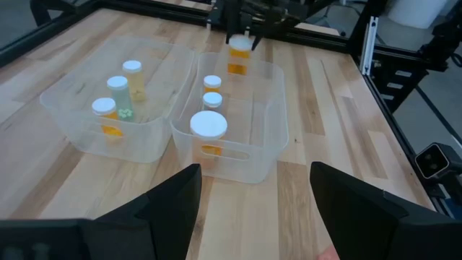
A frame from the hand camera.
With respect to the image's vertical axis, is the small bottle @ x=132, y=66 displaced down or up from the white cap @ x=207, y=123? -> up
Someone wants to drag the small bottle to the white cap @ x=207, y=123. Do they drag it right or left in the picture? -> right
Does the white cap @ x=207, y=123 measure over 7 cm across? Answer yes or no. -> no
